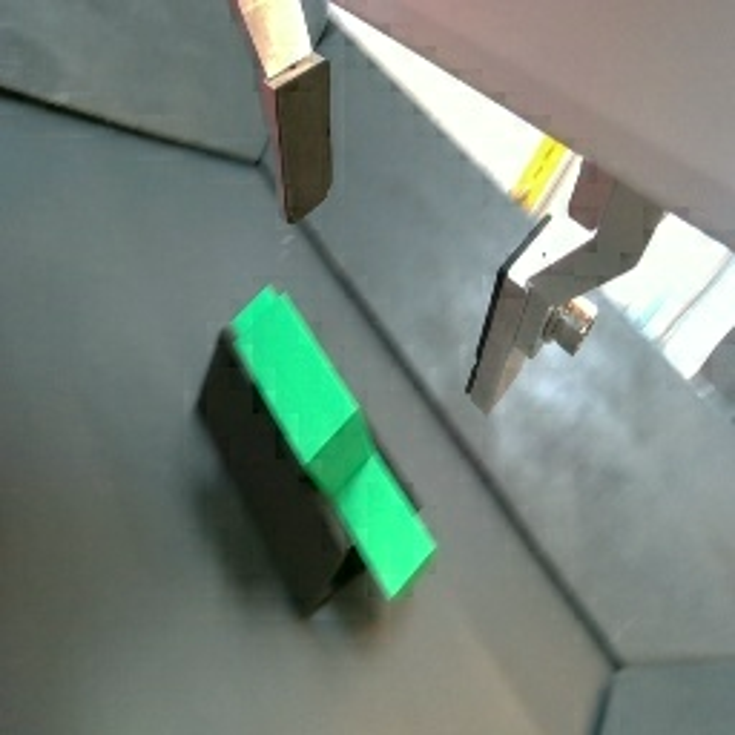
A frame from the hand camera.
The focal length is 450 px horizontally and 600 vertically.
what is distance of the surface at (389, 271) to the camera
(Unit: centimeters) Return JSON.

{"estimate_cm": 49.4}

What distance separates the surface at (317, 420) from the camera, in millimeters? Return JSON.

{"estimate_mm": 200}

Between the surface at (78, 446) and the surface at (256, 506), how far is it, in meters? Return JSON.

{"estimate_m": 0.092}

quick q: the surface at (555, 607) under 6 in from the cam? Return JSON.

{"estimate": false}

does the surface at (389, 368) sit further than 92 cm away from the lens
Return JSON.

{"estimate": false}

